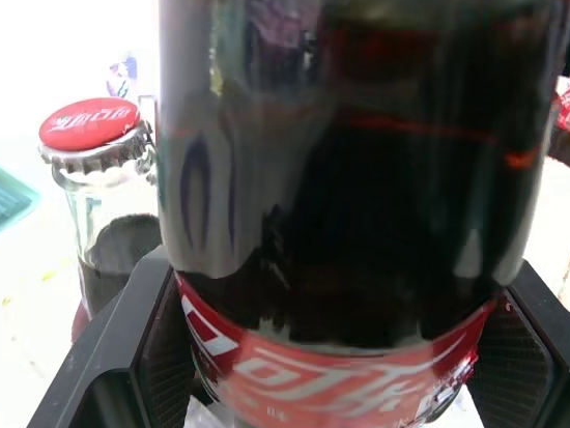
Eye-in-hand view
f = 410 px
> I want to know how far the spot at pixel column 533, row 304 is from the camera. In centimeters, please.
Somewhere near 6.6 centimeters.
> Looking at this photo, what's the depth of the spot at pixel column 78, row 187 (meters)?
The camera is 0.117 meters from the spot at pixel column 78, row 187.
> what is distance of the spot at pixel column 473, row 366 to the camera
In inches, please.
That's 3.0 inches.
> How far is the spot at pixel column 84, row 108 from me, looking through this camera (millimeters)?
Roughly 118 millimeters.
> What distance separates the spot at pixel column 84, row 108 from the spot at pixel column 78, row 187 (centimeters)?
Close to 2.3 centimeters.
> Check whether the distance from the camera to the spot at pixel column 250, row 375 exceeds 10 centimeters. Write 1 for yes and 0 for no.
0
